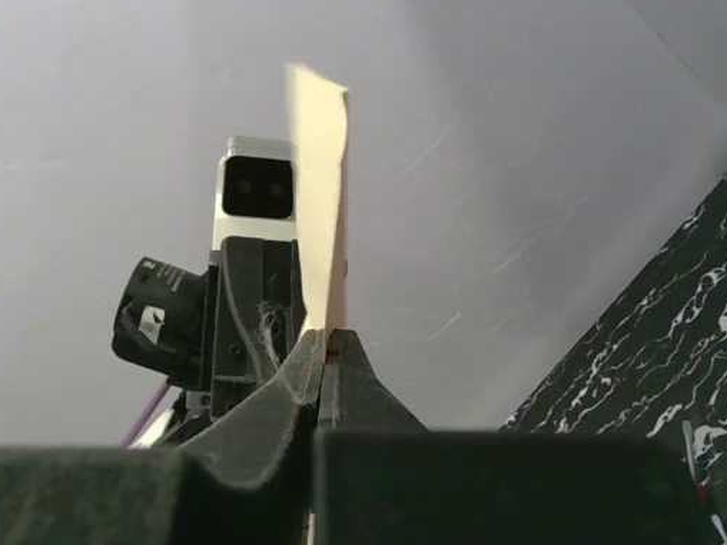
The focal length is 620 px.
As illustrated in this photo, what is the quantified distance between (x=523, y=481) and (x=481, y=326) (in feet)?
2.819

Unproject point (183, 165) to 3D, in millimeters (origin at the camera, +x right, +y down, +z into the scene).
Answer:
(-220, -132, 758)

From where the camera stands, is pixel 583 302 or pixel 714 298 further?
pixel 583 302

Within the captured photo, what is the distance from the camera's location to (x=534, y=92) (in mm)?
801

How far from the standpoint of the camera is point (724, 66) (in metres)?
0.767

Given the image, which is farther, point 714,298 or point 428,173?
point 428,173

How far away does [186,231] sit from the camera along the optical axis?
780 millimetres

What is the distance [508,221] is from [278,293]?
0.568m

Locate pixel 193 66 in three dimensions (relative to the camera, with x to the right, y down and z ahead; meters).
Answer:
(-0.201, -0.244, 0.730)

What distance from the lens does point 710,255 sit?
751 millimetres

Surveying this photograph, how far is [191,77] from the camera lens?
0.733m

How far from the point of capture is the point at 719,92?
2.694ft

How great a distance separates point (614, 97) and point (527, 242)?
22.2cm

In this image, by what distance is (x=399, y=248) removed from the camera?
2.711ft

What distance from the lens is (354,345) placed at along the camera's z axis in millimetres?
129

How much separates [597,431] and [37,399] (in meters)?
0.703

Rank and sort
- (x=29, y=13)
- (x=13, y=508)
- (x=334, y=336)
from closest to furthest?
(x=13, y=508)
(x=334, y=336)
(x=29, y=13)

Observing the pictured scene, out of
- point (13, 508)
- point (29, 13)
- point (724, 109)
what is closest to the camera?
point (13, 508)

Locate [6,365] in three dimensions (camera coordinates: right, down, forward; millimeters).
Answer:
(-457, 119, 788)

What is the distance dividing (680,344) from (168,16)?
0.698m

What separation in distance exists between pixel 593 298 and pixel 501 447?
0.897 metres

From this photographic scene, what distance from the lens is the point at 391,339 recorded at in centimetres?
85.9

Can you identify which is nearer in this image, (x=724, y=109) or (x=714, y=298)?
(x=714, y=298)
